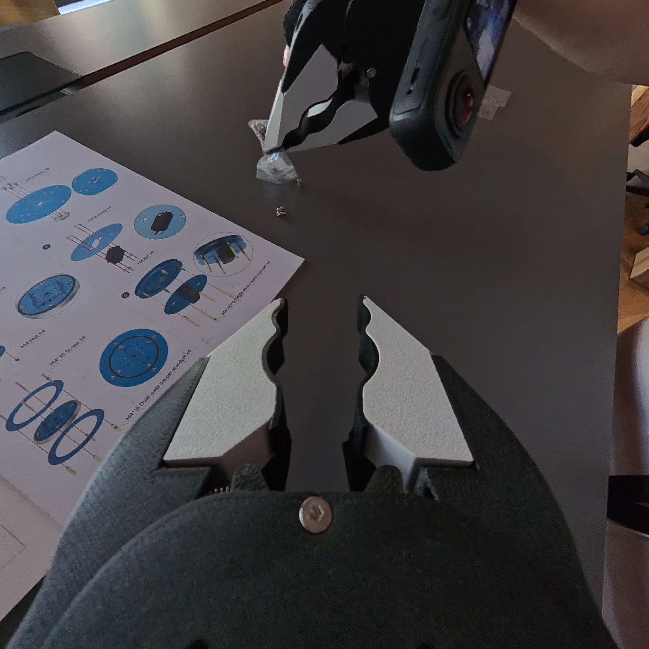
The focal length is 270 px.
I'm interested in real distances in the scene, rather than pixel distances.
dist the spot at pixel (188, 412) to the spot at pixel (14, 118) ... 16.5 inches
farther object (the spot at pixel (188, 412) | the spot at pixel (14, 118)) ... the spot at pixel (14, 118)
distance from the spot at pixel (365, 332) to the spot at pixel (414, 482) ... 2.1 inches
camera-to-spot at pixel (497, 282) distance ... 9.0 inches
